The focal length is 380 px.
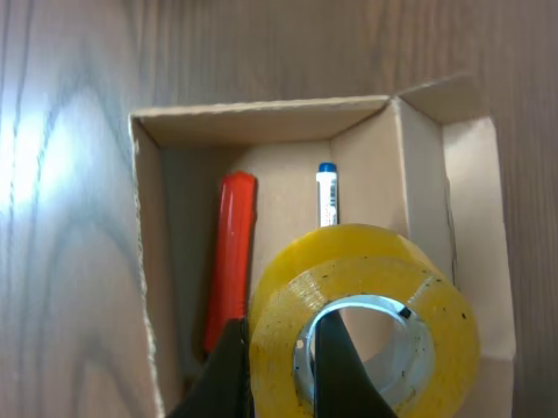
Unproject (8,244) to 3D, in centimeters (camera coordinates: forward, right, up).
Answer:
(25.9, -18.6, -2.4)

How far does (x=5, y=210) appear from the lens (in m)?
0.26

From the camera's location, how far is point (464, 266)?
0.32 m

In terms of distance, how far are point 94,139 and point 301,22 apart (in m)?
0.18

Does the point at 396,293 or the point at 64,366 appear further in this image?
the point at 64,366

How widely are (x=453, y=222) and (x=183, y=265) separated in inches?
8.77

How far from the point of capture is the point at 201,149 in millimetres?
280

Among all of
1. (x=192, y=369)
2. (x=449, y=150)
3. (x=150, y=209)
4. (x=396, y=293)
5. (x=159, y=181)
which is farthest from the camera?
(x=449, y=150)

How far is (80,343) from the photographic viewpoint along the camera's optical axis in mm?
267

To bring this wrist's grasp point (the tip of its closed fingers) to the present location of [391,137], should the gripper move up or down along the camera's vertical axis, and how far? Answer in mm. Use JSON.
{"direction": "up", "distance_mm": 74}

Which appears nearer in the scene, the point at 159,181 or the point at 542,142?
the point at 159,181

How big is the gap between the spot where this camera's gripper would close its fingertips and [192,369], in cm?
21.3

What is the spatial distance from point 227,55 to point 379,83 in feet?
0.41

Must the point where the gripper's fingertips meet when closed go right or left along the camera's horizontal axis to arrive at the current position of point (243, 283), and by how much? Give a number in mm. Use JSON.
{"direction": "left", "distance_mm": 26}

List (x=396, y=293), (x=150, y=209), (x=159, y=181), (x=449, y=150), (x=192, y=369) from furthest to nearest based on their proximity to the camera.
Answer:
(x=449, y=150)
(x=192, y=369)
(x=159, y=181)
(x=150, y=209)
(x=396, y=293)

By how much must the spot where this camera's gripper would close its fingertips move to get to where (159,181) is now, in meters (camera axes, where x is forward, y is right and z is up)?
(0.161, -0.081, 0.053)

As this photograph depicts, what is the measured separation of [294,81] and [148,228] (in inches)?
6.46

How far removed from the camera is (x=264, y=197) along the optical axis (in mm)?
289

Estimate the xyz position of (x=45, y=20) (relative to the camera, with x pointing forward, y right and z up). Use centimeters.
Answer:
(26.2, -16.3, 13.2)

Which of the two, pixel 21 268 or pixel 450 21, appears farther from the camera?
pixel 450 21

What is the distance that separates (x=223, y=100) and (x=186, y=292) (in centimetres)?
14.6

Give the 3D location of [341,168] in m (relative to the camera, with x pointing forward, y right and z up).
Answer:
(0.282, 0.047, 0.030)

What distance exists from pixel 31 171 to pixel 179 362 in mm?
170

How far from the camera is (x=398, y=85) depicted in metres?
0.31

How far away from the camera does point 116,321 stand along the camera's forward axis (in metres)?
0.27

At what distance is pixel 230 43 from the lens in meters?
0.28

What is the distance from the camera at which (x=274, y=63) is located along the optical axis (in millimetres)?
291
